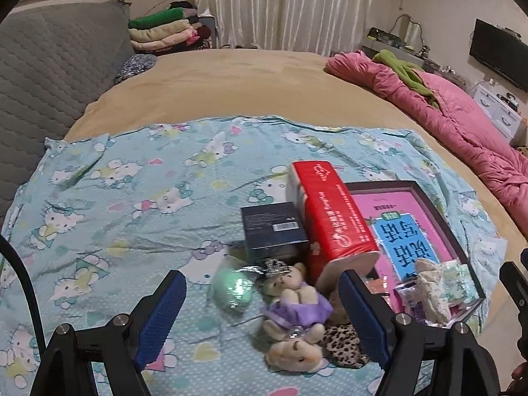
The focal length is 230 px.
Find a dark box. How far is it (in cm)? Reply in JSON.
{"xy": [273, 229], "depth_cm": 27.4}
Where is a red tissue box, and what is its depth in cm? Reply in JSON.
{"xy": [342, 242], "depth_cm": 23.6}
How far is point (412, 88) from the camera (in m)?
0.786
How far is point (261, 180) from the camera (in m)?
0.425
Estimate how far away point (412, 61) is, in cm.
178.3
